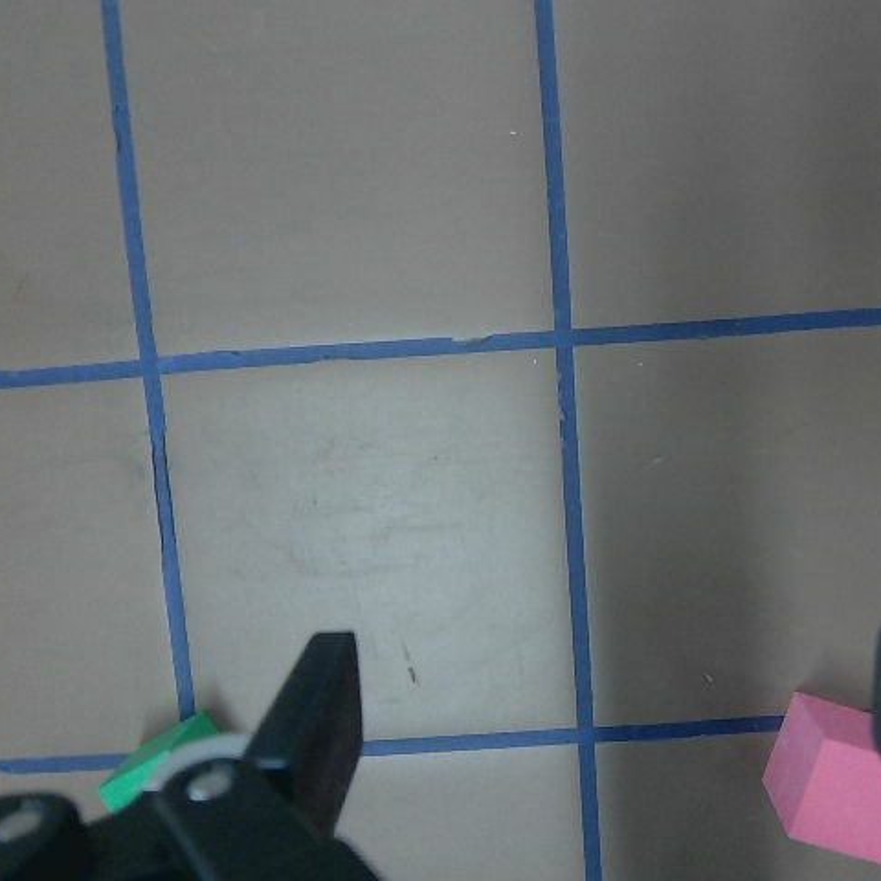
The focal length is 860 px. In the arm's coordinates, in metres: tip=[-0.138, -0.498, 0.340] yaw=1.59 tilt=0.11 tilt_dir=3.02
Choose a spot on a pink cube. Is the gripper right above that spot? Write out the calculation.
Pink cube: at (836, 793)
Spot straight below the gripper: (579, 450)
Offset right in the image: about 0.133 m
Offset up in the image: about -0.178 m
Image right, in the arm's axes = (cos(yaw), sin(yaw)) = (cos(1.59), sin(1.59)) = (-0.019, 1.000)
Image up, in the arm's axes = (-sin(yaw), cos(yaw)) = (-1.000, -0.019)
Move = offset right * image right + offset up * image up = 0.133 * (-0.019, 1.000) + (-0.178) * (-1.000, -0.019) = (0.175, 0.136) m
New position = tip + move = (-0.138, -0.498) + (0.175, 0.136) = (0.037, -0.362) m
Length of the move = sqrt(0.175^2 + 0.136^2) = 0.222 m
Lined up (within 0.02 m)? 0.222 >= 0.02, so no
